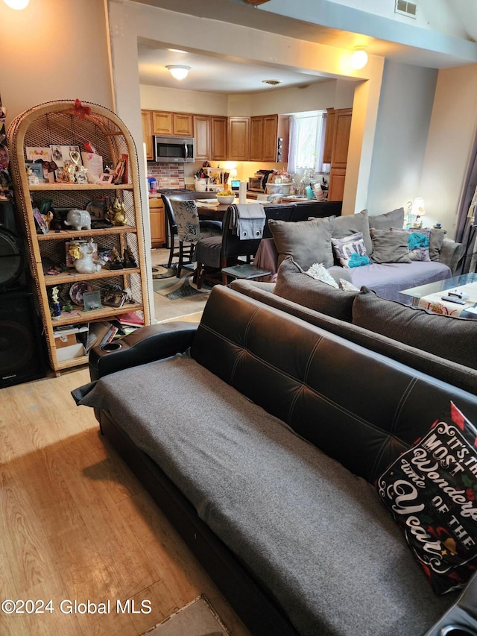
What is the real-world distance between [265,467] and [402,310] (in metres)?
0.78

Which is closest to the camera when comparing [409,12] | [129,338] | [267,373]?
[267,373]

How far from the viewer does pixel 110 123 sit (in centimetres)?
286

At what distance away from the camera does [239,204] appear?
4.17 meters

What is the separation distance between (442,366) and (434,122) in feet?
16.0

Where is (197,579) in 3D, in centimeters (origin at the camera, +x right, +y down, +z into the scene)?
(-15, 95, 149)

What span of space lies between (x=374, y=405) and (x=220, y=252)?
3285mm

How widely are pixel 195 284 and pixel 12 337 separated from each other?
2665 mm

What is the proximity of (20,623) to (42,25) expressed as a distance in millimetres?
3040

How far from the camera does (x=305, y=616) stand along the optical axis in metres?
0.97

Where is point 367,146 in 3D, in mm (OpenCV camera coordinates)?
(1438, -1917, 4562)

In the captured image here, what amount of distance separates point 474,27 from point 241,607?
5675mm

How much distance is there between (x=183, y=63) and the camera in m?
5.02

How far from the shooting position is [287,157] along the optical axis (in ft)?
24.3

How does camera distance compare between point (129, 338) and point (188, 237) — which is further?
point (188, 237)

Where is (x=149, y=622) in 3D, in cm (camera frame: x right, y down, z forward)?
(-29, 101, 135)

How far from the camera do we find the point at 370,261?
4.29 metres

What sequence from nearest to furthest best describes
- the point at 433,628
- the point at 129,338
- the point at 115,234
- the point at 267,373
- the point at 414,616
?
1. the point at 433,628
2. the point at 414,616
3. the point at 267,373
4. the point at 129,338
5. the point at 115,234

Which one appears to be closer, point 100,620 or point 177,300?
point 100,620

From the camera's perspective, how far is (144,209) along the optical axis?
3148 millimetres

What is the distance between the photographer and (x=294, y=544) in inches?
43.8

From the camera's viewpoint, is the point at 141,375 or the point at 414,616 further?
the point at 141,375

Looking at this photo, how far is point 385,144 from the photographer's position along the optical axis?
478 centimetres
